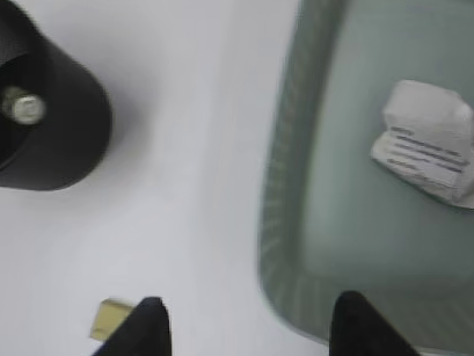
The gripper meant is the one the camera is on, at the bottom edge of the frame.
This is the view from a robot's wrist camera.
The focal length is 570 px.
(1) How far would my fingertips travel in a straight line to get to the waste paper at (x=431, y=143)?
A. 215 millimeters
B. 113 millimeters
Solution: A. 215 millimeters
